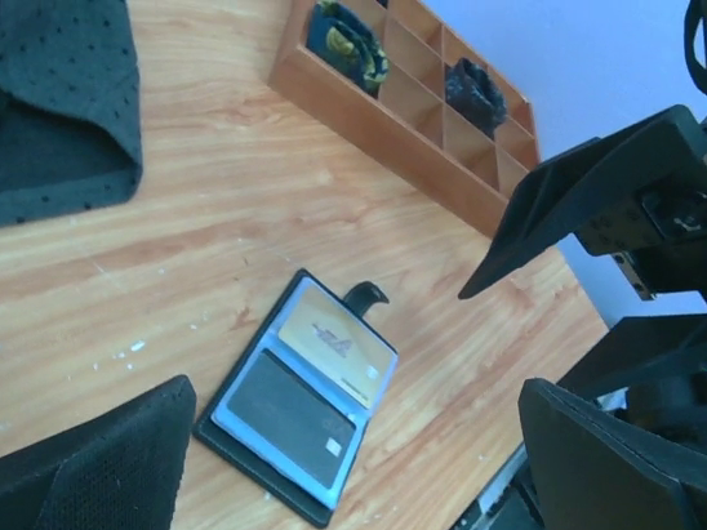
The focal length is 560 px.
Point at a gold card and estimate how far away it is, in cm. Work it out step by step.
Pixel: (321, 332)
Opposite edges: (293, 308), (384, 381)
Size in pixels = √((384 - 293)² + (381 - 308)²) = 117 px
True size ≈ 8.5 cm
Distance from the camera = focal length · true size / size in pixels = 560 · 8.5 / 117 = 40.7 cm
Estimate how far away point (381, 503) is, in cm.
38.0
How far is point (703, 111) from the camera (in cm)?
65.5
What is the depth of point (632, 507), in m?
0.087
